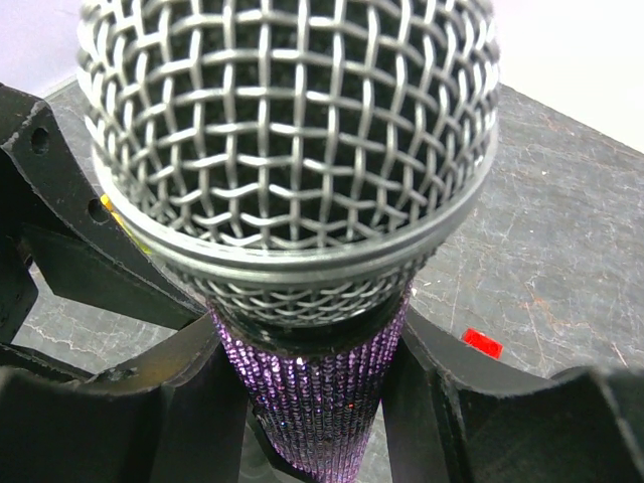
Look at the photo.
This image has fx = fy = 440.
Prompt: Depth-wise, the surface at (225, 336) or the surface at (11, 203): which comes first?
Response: the surface at (225, 336)

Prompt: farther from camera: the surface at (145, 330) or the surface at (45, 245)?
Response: the surface at (145, 330)

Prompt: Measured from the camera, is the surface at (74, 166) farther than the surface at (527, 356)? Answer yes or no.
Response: no

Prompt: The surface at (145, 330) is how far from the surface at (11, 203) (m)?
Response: 0.292 m

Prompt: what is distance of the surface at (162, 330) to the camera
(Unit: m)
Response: 0.407 m

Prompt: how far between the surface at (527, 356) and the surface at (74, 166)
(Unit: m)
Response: 0.413 m

